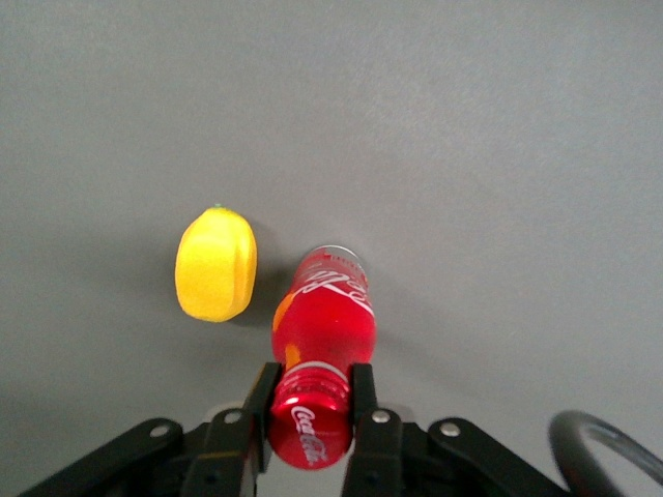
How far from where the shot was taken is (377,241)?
298 millimetres

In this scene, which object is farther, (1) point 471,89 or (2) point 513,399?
(2) point 513,399

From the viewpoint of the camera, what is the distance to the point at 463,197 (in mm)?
294

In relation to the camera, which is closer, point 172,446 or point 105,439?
point 172,446

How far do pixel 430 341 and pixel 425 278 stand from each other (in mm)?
52

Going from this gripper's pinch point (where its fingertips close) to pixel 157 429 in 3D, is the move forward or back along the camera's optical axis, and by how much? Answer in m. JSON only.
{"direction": "back", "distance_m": 0.050}

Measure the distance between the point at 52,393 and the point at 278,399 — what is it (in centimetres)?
29.4

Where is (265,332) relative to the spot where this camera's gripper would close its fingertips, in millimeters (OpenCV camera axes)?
(-45, 11, 154)

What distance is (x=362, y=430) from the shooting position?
10.2cm

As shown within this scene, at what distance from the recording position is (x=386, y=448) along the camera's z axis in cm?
9.2

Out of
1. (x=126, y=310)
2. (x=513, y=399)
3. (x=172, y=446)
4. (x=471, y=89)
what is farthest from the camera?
(x=513, y=399)

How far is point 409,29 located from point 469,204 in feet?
0.425

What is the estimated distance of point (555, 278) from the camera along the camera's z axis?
12.11 inches

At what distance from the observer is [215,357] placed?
1.023 feet

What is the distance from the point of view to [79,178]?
28.5cm

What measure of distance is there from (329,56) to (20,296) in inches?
11.44

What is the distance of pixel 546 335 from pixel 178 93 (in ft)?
1.089

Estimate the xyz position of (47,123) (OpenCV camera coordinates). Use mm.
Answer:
(-203, -88, 278)

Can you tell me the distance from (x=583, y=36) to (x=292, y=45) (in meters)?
0.202

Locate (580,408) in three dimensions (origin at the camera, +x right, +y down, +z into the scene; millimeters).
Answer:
(203, 133, 329)

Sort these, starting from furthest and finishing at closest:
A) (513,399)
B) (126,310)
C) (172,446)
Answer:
(513,399)
(126,310)
(172,446)

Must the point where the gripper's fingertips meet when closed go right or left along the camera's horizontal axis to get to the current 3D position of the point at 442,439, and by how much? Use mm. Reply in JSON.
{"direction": "right", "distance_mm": 36}

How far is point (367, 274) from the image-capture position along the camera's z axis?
0.302 metres

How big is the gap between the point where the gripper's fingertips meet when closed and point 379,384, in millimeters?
179

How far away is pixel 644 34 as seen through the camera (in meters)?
0.276

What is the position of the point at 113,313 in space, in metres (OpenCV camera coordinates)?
(-0.170, 0.049, 0.303)
